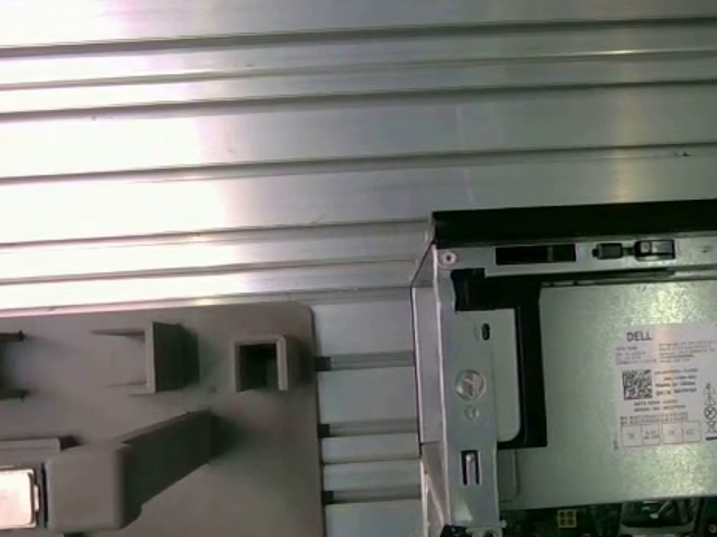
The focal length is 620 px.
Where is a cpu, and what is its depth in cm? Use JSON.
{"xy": [10, 497], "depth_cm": 34.4}
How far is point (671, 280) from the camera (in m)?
0.213
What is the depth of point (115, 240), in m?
0.371
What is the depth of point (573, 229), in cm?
20.3
